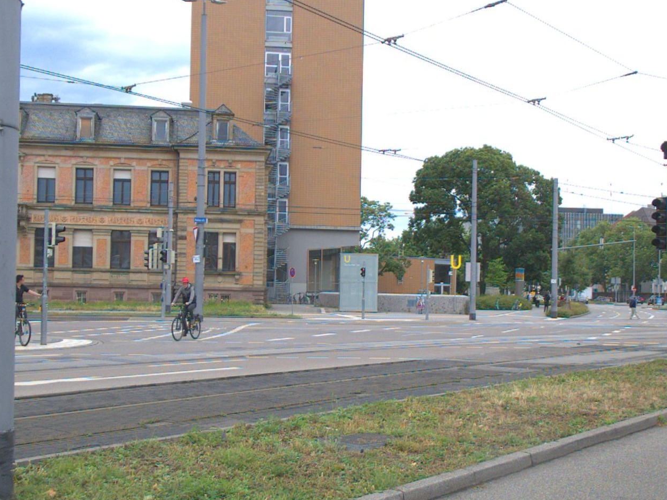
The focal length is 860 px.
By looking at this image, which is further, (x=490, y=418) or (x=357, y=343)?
(x=357, y=343)

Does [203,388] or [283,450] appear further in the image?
[203,388]

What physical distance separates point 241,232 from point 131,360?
42767 mm

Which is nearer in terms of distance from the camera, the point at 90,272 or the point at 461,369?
the point at 461,369

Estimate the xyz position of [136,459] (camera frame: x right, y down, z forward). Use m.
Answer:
(-1.63, 1.65, 6.98)

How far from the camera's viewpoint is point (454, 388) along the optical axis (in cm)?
1219

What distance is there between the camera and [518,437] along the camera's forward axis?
8147 mm

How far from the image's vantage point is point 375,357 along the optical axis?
19.6 metres

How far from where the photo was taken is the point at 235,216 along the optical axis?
60.2 meters

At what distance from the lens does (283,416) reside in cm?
895

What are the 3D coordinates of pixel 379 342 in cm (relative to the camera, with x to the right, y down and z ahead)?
(141, 271, 2664)

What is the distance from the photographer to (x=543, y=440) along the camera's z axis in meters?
8.21

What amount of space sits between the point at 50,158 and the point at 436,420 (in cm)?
5504

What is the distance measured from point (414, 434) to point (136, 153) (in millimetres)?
54515

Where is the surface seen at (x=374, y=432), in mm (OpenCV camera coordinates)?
(392, 1668, 8254)

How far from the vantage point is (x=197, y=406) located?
34.6 ft

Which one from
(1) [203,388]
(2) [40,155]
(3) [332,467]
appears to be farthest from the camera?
(2) [40,155]

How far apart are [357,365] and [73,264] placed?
46.4 metres

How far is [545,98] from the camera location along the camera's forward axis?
64.0ft

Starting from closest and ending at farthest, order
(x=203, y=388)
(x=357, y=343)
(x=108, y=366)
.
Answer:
(x=203, y=388) < (x=108, y=366) < (x=357, y=343)

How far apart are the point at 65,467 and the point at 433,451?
3103 millimetres

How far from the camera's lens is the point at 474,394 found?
457 inches

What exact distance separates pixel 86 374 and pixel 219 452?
8.18 meters
